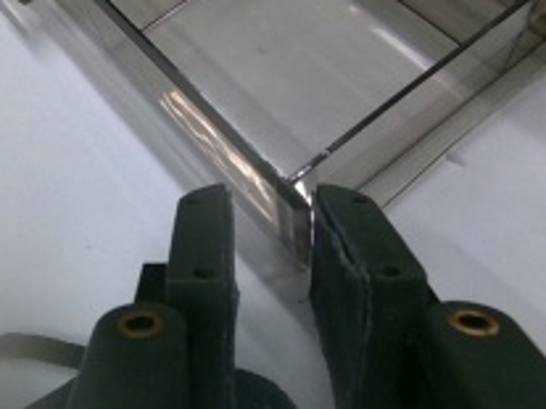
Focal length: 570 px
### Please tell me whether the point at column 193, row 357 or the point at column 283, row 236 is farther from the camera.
the point at column 283, row 236

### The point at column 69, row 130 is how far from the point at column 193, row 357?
approx. 3.5 in

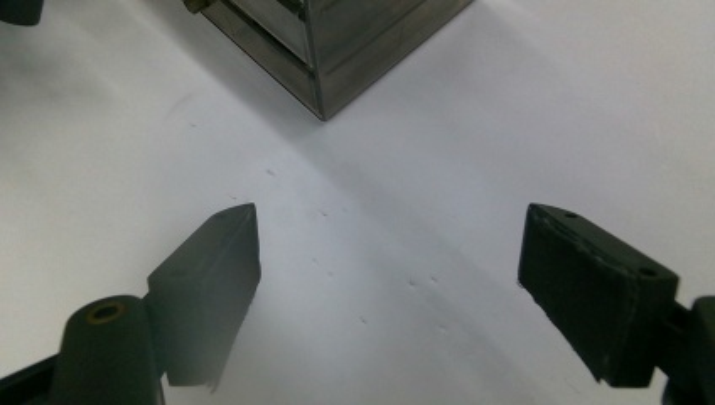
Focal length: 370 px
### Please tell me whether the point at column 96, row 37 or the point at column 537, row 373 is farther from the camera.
the point at column 96, row 37

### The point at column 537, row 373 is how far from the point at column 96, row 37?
approx. 11.9 in

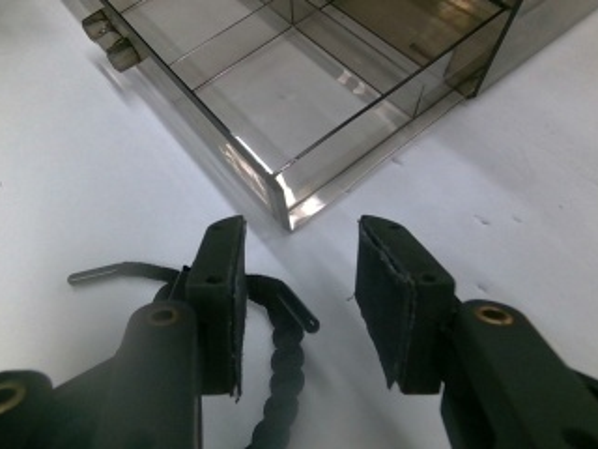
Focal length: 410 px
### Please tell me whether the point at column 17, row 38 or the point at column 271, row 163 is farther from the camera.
the point at column 17, row 38

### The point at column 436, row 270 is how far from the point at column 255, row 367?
approx. 2.7 in

